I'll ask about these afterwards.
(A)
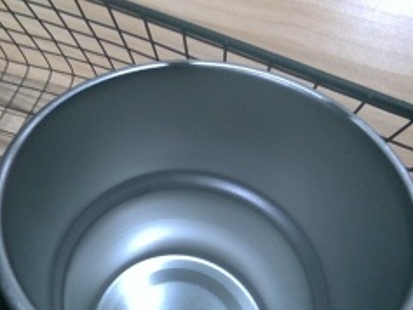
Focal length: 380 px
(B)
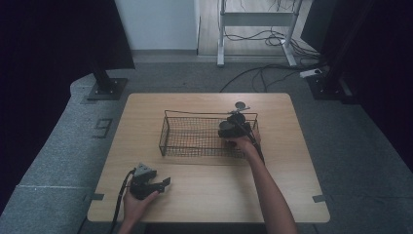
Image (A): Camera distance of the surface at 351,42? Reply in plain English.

209 millimeters or so.

